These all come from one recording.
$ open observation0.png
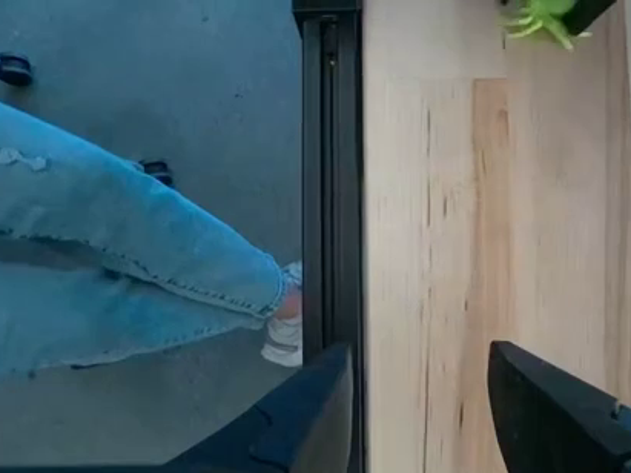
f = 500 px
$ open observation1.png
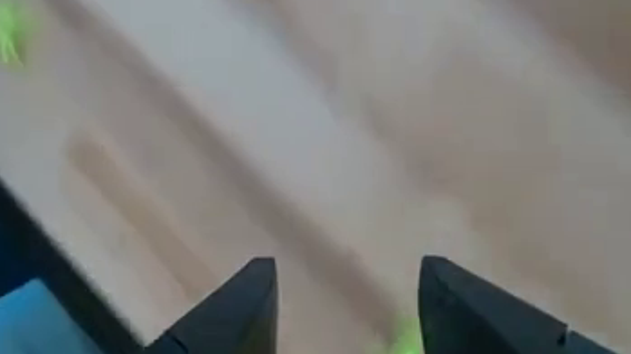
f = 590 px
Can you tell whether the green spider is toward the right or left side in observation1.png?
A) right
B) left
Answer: B)
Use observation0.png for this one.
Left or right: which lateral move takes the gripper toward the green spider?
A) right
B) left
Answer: A)
